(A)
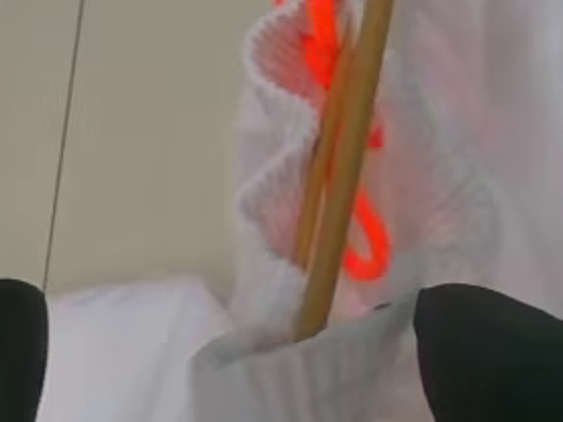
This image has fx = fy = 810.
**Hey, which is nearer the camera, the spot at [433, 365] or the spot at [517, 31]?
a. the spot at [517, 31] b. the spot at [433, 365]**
b

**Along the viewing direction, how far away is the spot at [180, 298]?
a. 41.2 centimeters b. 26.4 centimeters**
b

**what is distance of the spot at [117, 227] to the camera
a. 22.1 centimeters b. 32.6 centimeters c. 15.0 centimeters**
b

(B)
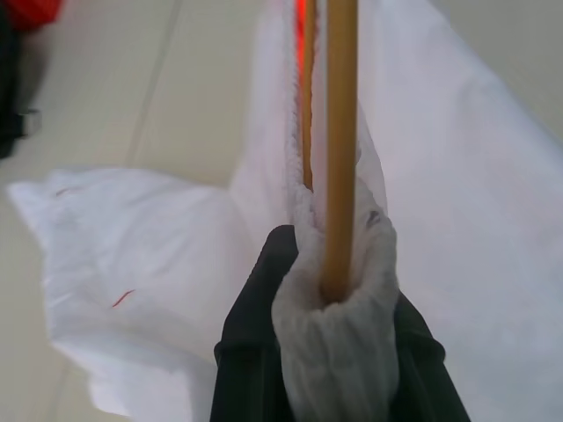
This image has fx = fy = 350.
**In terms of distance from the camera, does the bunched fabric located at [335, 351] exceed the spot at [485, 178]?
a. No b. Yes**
a

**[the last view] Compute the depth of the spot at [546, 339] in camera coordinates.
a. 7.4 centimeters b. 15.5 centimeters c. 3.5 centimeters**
b

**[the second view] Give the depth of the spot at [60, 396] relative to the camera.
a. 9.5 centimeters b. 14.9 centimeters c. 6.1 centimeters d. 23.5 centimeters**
d

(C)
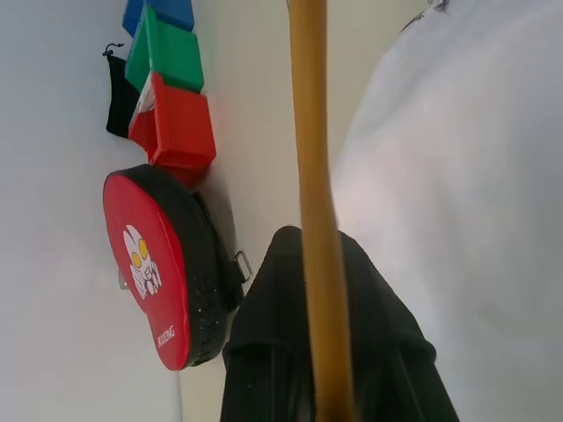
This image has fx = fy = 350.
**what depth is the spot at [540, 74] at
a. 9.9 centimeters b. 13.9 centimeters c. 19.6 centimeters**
b

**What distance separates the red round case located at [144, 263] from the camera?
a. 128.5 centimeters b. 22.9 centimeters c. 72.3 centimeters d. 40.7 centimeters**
d

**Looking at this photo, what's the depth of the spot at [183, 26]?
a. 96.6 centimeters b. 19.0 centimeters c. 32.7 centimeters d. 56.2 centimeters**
d

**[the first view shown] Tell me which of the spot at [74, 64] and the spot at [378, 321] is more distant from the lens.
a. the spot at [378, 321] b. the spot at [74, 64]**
b

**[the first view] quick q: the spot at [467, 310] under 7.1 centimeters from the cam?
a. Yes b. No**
b

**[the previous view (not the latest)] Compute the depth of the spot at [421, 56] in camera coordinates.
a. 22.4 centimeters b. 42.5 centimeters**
a

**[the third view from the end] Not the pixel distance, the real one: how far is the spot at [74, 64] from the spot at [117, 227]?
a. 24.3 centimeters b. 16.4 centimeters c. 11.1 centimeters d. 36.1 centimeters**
c

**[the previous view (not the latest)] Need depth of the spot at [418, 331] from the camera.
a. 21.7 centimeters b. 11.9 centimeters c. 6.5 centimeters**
c

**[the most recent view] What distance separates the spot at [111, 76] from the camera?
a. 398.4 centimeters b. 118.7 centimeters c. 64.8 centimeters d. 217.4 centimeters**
c

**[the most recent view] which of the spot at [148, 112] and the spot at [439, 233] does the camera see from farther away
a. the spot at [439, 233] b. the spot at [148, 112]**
b

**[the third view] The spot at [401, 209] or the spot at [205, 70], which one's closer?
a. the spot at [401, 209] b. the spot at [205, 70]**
a

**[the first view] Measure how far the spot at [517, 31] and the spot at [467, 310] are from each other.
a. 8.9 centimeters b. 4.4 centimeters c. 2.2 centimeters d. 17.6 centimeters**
d

